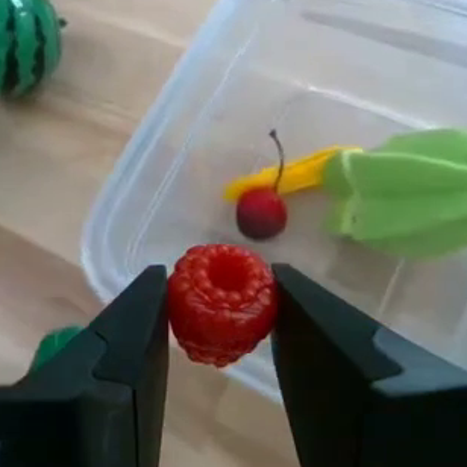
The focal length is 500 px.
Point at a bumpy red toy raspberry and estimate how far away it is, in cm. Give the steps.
Position in the image: (217, 300)
Edges: (222, 244), (222, 367)
Size in the image = 367 − 244 = 123 px
Actual size ≈ 2.4 cm
Depth = focal length × actual size ÷ size in the image = 500 × 2.4 ÷ 123 = 9.8 cm
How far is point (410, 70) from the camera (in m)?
0.25
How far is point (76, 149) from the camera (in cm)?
26.2
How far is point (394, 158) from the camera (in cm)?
17.1
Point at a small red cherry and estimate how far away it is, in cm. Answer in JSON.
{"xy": [261, 213], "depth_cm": 22.4}
